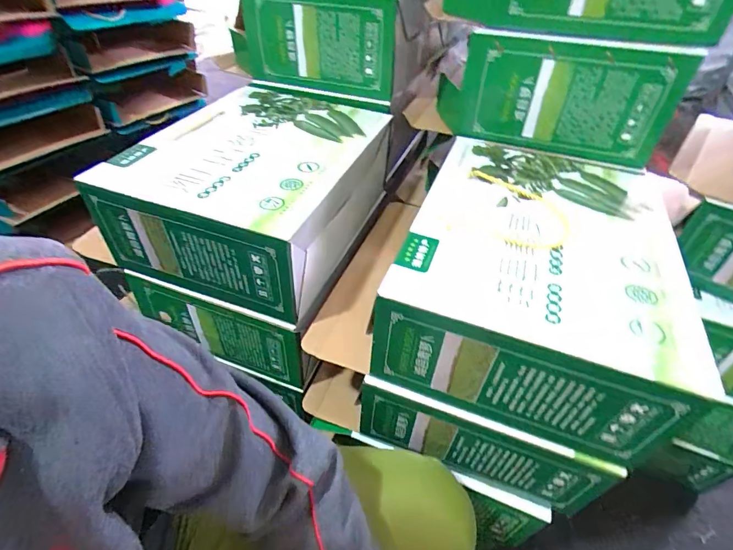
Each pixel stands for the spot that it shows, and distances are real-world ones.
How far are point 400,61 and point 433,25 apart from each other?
0.083 meters

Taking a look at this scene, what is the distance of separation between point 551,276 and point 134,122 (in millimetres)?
1262

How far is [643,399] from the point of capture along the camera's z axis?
0.305 m

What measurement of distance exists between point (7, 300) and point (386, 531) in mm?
353

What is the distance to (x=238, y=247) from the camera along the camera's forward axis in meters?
0.409

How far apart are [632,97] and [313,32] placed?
0.453 meters

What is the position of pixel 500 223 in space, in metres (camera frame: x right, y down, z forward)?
(0.146, -0.056, 0.425)

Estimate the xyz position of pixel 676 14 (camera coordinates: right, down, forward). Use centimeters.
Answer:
(35.1, -29.5, 44.0)

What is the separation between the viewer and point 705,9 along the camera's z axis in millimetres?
426

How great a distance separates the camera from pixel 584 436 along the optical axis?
0.362 metres

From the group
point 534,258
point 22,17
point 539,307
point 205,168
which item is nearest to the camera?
point 539,307

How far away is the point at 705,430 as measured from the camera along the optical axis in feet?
2.158

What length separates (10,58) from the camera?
0.951 m

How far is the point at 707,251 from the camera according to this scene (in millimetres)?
568

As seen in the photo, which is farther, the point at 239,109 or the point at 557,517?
the point at 557,517

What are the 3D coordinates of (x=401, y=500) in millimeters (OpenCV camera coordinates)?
(34, 216, 372)

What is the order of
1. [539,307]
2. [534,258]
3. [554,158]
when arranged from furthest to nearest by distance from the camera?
[554,158], [534,258], [539,307]

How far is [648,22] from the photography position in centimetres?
45.1

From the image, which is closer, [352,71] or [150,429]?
[150,429]

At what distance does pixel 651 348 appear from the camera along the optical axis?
0.312 metres

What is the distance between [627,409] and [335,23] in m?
0.617

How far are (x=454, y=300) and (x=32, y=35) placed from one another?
1199 millimetres

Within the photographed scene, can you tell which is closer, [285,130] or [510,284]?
[510,284]
